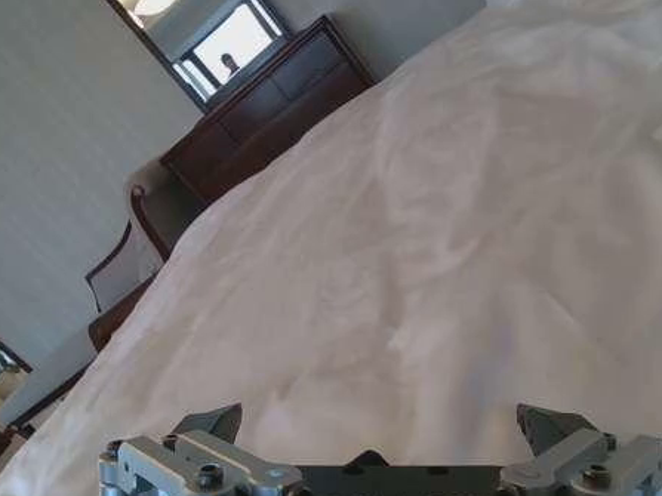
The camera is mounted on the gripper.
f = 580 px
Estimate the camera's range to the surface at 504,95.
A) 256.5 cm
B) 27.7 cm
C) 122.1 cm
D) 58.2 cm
D)

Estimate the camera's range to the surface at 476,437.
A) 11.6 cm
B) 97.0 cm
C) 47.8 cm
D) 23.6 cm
D)

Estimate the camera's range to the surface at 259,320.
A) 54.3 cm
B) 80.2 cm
A)

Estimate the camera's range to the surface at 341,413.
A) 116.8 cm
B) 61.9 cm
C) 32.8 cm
C)

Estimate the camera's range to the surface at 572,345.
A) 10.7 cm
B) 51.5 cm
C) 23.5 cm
C)

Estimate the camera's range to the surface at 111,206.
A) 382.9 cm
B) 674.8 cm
A)

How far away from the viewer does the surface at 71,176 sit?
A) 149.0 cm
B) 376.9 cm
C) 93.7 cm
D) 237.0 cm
B)

